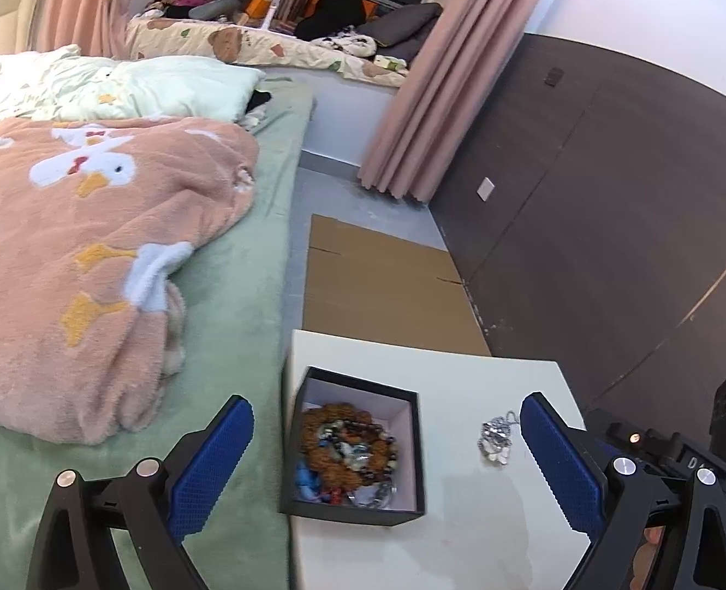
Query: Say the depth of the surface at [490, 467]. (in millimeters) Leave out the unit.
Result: 333
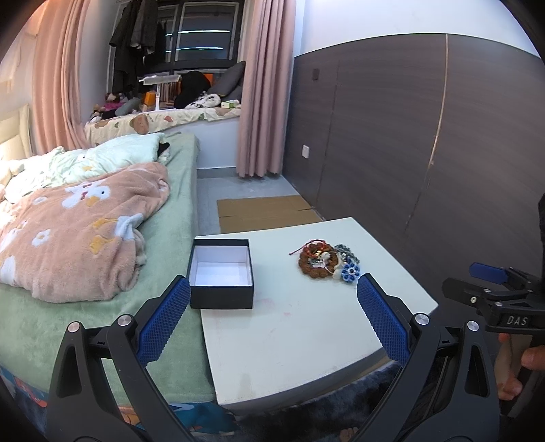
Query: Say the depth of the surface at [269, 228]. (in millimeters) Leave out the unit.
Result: 1334
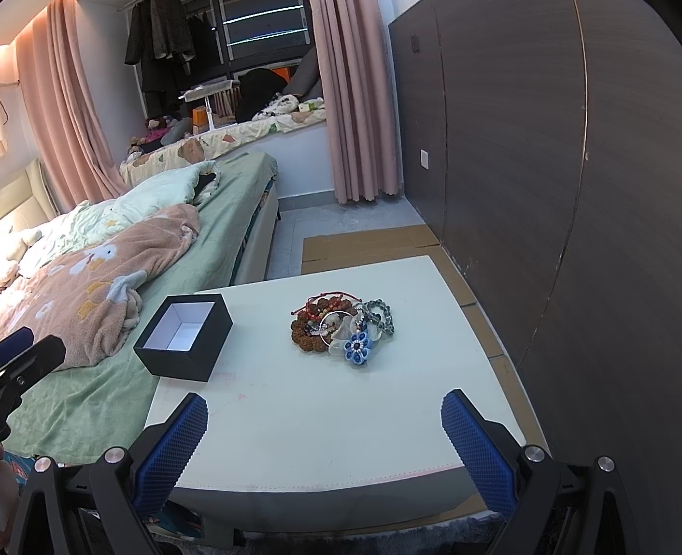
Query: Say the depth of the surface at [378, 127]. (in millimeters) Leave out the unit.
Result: 1645
